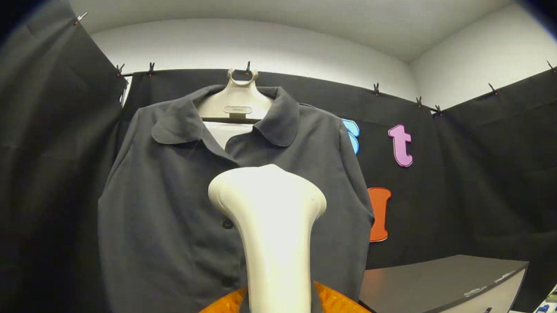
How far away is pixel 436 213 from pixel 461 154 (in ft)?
1.75

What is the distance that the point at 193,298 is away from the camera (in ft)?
0.79

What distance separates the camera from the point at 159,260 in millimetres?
252

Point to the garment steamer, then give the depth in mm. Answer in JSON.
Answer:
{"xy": [276, 260], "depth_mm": 109}

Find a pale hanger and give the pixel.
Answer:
[237,100]

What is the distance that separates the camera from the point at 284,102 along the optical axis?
1.306ft

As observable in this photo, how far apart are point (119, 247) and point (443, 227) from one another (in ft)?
5.47

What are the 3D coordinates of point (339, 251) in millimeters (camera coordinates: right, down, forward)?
(96, 168, 311)

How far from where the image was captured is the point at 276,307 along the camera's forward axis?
86 millimetres

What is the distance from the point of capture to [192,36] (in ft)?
6.28

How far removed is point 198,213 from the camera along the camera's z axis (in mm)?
297

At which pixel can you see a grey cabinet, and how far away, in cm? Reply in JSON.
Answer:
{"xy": [450, 295], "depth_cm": 25.1}

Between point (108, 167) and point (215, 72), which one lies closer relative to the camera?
point (108, 167)

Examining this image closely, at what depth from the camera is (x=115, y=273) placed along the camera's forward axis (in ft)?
0.69

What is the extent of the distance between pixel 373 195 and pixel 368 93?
790mm

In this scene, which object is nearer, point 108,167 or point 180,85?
point 108,167

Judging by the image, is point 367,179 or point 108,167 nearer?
point 108,167

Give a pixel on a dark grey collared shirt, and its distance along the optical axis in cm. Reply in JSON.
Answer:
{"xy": [164, 225], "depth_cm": 27.8}

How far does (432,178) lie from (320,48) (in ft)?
6.35

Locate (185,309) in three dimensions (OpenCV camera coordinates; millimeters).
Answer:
(-140, 249, 229)

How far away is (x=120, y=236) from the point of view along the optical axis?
0.24 m
